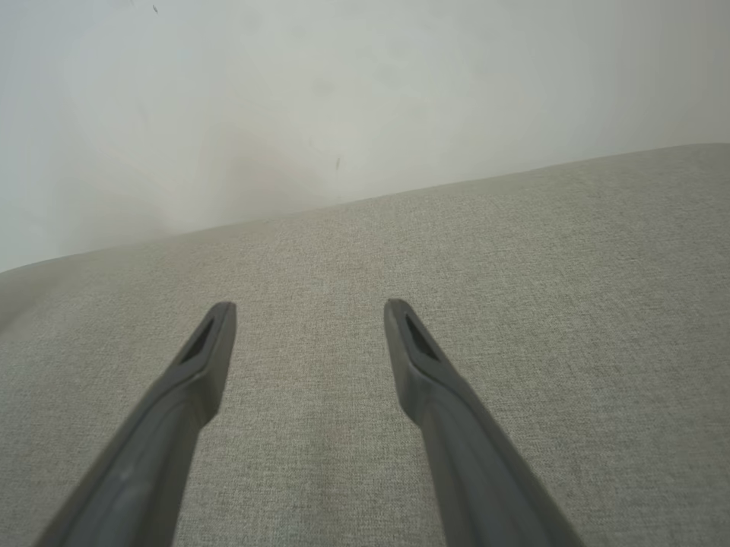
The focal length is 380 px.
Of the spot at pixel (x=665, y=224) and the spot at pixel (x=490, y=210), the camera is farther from the spot at pixel (x=490, y=210).
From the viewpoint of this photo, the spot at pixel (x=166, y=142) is 518 mm away.
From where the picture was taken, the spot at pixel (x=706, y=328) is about 205 mm away.
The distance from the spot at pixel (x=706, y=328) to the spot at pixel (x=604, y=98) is 392 mm.
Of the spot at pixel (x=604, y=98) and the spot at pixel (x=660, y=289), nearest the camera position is the spot at pixel (x=660, y=289).
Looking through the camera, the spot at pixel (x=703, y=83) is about 473 mm away.
